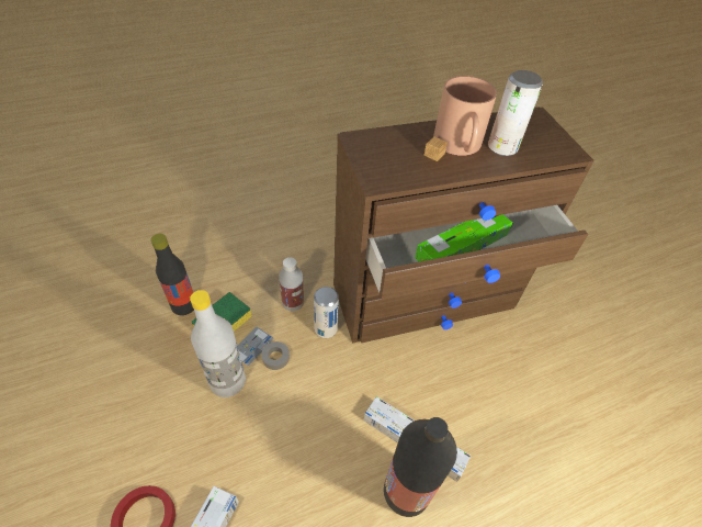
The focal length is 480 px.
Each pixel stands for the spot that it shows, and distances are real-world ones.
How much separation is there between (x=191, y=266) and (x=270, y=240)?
213 millimetres

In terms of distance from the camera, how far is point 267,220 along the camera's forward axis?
4.368ft

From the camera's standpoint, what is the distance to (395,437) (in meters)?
0.934

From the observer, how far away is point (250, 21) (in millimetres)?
2131

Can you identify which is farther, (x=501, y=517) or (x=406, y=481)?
(x=501, y=517)

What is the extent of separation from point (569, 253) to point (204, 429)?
30.95 inches

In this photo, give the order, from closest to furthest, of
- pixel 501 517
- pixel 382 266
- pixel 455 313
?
pixel 382 266 → pixel 501 517 → pixel 455 313

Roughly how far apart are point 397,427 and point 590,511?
1.253 feet

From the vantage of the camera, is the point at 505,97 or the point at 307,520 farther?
the point at 307,520

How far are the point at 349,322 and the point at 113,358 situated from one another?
521 mm

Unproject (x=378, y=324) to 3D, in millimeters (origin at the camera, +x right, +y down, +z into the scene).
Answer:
(61, 132, 1034)

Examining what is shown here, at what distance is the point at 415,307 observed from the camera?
102.3cm

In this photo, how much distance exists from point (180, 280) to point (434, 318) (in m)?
0.571

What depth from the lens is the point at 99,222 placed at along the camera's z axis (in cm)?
129.7

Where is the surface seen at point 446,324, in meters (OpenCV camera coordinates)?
(0.214, 0.136, 1.062)

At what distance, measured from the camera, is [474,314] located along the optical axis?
1122 millimetres

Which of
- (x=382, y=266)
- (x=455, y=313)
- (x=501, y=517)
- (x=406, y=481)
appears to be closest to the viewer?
(x=406, y=481)

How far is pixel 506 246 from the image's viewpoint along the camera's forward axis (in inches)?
32.70

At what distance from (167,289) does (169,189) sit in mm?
467

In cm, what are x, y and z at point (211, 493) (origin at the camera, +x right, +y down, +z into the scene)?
(-24.6, 40.4, 83.5)

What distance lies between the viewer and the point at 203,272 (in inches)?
47.28

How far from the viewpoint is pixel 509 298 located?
110.8 centimetres
